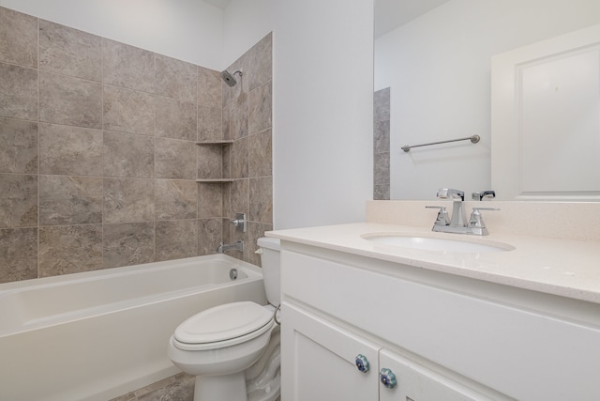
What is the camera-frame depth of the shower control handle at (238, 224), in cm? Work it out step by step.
Opposite edges: (240, 212), (240, 232)
Physical span across the line of sight ~ 14.9 cm
Span in the image = 232 - 212 = 20 px
Focal length ~ 270 px
Distance = focal length * physical span / span in the image = 270 * 14.9 / 20 = 201.2 cm
